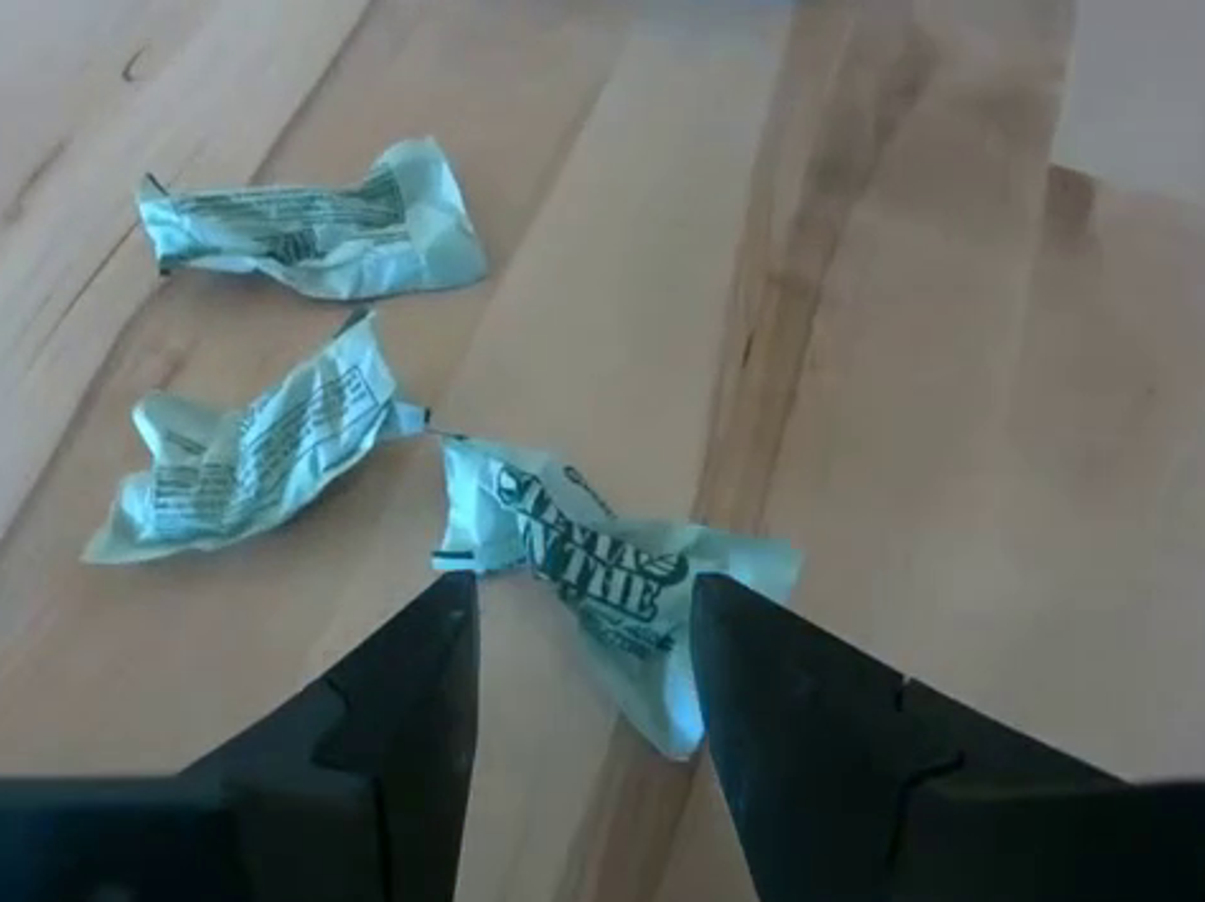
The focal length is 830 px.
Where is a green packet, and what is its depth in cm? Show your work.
Location: (372, 240)
Edges: (157, 251), (464, 209)
Apparent span = √((464 − 157)² + (251 − 209)²) = 310 px
Real span ≈ 5.3 cm
Depth = focal length × real span ÷ apparent span = 830 × 5.3 ÷ 310 = 14.2 cm
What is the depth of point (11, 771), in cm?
11.1
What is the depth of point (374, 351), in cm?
12.1
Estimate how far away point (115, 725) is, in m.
0.114
